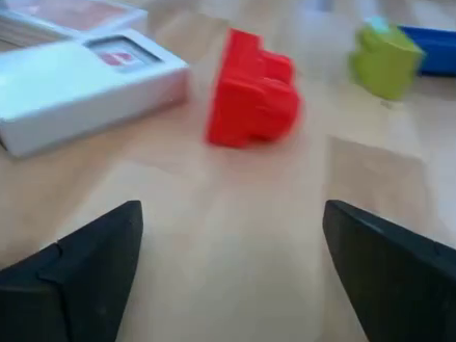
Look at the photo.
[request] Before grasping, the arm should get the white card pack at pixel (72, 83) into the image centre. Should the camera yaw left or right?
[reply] left
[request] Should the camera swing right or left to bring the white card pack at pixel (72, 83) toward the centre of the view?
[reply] left
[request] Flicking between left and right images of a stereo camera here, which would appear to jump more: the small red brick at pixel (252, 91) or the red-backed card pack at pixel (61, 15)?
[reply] the small red brick
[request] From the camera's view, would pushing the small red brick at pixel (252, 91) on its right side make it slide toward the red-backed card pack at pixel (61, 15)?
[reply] yes
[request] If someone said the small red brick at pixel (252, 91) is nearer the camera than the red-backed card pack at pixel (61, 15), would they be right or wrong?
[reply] right
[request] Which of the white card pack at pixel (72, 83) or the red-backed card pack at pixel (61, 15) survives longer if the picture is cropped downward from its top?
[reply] the white card pack
